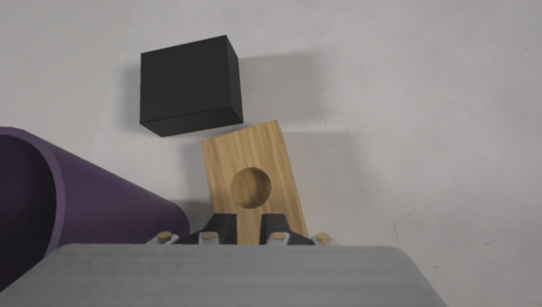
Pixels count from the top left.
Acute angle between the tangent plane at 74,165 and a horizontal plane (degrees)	84
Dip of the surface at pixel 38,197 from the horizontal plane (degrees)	85
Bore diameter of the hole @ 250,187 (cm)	2.4
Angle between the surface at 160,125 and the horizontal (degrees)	90
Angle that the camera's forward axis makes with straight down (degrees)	19
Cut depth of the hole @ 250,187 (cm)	1.0
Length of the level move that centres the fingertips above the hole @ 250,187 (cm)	2.7
